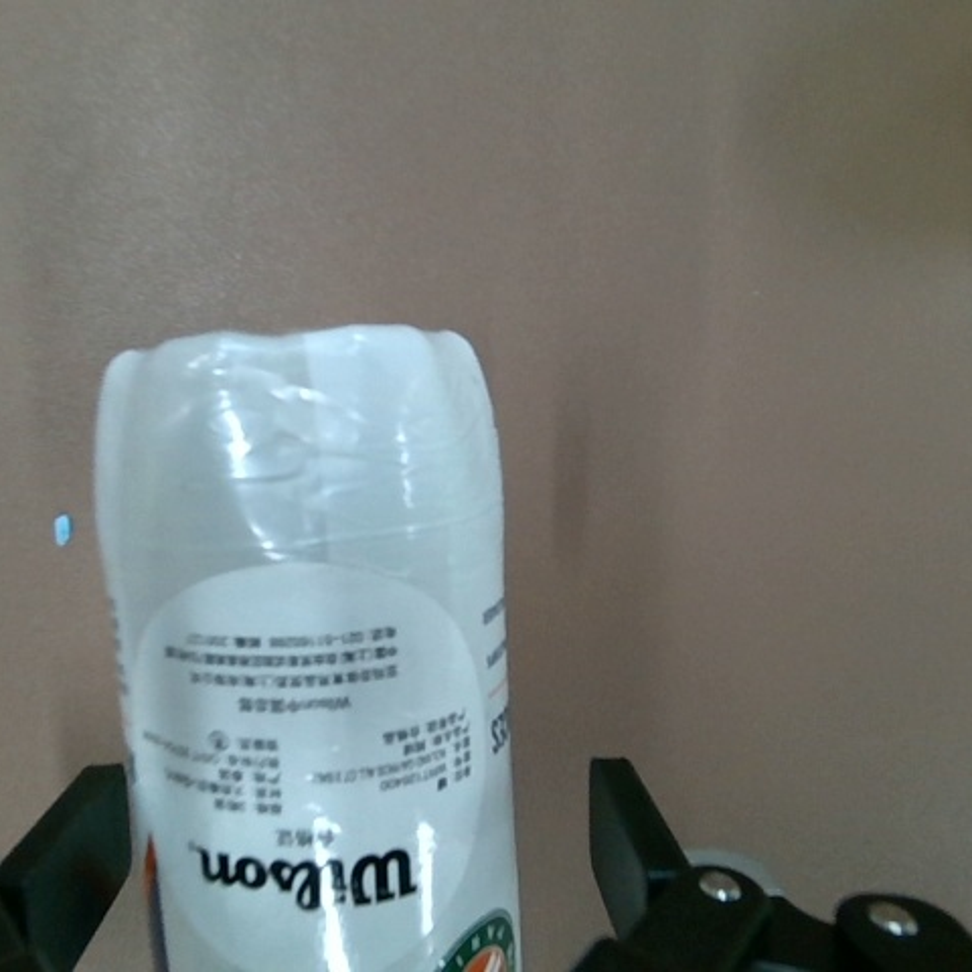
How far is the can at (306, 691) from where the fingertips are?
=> Around 2.0 inches
